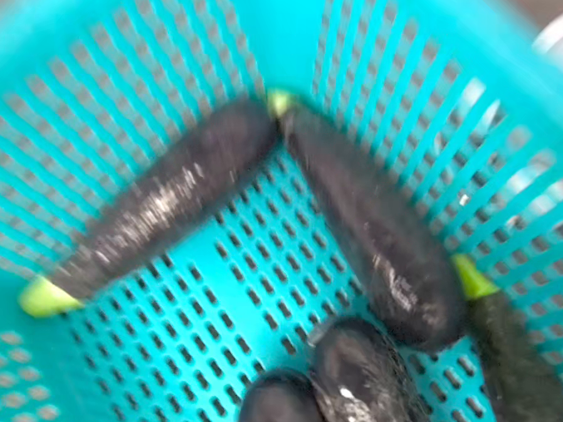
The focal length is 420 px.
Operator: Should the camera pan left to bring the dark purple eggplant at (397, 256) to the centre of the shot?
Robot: No
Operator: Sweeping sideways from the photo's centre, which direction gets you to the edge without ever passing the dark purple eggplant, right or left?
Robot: Left
